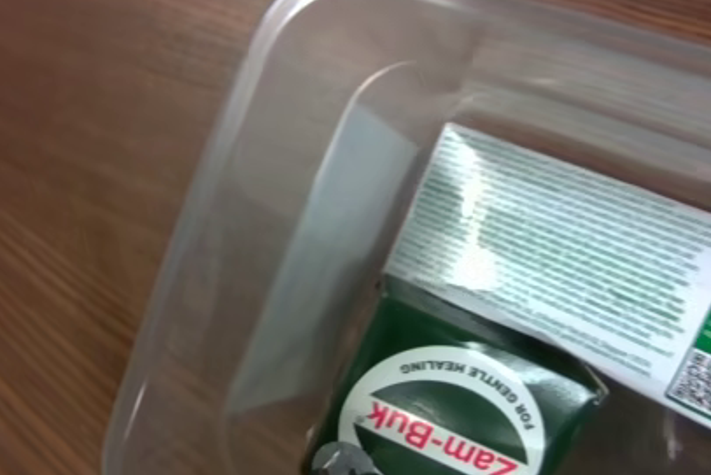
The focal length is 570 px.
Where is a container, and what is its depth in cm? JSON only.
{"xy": [389, 55], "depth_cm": 21.1}
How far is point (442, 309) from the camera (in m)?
0.17
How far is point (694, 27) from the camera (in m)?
0.17
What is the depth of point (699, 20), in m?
0.17
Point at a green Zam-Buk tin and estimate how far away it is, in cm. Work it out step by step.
Pixel: (463, 400)
Edge pixels: (345, 374), (553, 467)
Span in pixels = sqrt((553 - 345)^2 + (467 - 374)^2) = 228 px
True span ≈ 6.4 cm
Depth = focal length * true span / span in pixels = 570 * 6.4 / 228 = 16.0 cm
